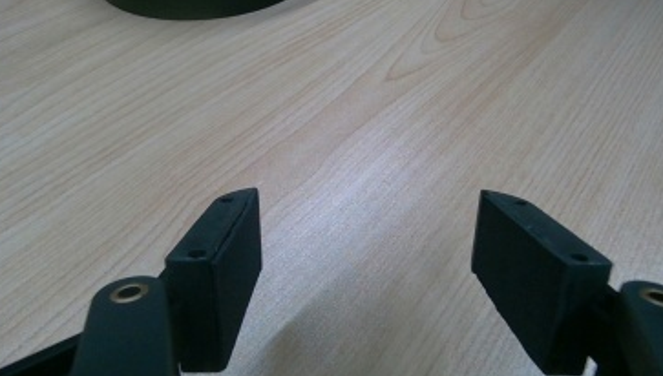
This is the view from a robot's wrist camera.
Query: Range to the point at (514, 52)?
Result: approx. 20.5 cm
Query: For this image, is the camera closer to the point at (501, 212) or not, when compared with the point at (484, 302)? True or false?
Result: true
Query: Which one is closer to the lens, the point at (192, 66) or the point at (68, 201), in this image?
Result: the point at (68, 201)
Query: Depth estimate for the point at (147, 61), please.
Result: approx. 20.0 cm
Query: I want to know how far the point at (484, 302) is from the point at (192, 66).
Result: approx. 16.9 cm
